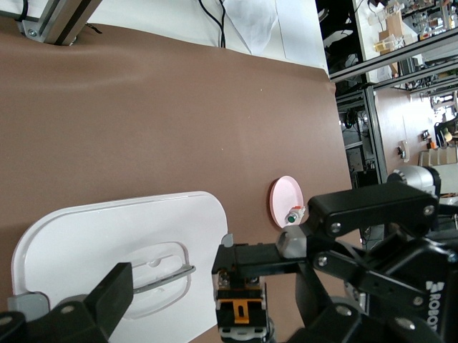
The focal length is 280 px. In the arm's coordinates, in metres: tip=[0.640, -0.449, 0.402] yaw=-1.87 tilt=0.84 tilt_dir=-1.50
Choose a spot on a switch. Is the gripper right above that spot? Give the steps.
Switch: pixel (243, 304)
Going straight down, the gripper lands at: (213, 279)
Error right in the picture ≈ 0.007 m
Error up in the picture ≈ -0.012 m
Picture right, in the arm's axes = (cos(yaw), sin(yaw)) = (cos(-1.87), sin(-1.87)) = (-0.295, -0.956)
Picture up, in the arm's axes = (-sin(yaw), cos(yaw)) = (0.956, -0.295)
Move = error right · picture right + error up · picture up = 0.007 · (-0.295, -0.956) + (-0.012) · (0.956, -0.295) = (-0.014, -0.003) m
New position = tip + move = (0.640, -0.449) + (-0.014, -0.003) = (0.626, -0.452) m
Length of the move = √((-0.014)² + (-0.003)²) = 0.014 m
Lined up (within 0.02 m)? 0.014 < 0.02, so yes
